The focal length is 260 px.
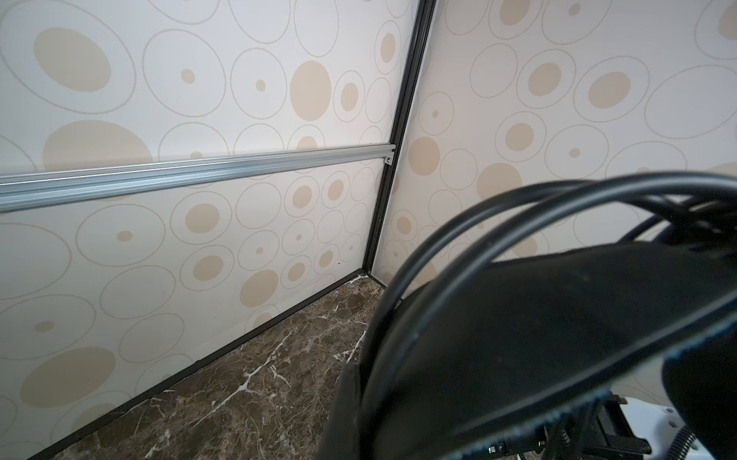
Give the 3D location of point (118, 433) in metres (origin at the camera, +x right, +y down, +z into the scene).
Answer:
(-0.437, 0.337, 0.454)

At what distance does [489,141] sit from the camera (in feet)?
2.11

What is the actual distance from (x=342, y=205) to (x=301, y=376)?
16.92 inches

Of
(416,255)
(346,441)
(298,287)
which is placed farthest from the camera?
(298,287)

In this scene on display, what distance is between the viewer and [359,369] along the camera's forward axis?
80mm

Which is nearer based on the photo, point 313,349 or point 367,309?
point 313,349

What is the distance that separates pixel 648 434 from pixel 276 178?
0.65m

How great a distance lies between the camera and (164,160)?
0.40 metres

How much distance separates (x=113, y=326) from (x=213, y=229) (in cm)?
21.7

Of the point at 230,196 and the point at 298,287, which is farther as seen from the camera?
the point at 298,287

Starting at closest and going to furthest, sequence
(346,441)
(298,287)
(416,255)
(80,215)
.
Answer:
(346,441) → (416,255) → (80,215) → (298,287)

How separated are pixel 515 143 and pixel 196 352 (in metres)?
0.87

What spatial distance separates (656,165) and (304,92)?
673 mm

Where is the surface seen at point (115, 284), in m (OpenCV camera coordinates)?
(-0.409, 0.084, 0.421)

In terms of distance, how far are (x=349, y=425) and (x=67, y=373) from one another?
629 mm

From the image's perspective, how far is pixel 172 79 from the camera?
14.23 inches

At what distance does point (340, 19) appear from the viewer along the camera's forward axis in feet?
1.67

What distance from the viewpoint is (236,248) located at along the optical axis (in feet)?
1.85

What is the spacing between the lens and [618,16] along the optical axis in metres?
0.46

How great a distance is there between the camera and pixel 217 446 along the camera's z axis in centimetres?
46.8

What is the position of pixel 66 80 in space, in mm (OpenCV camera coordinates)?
(-342, -160, 294)

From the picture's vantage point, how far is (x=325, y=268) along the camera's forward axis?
33.12 inches

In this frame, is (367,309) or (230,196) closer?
(230,196)
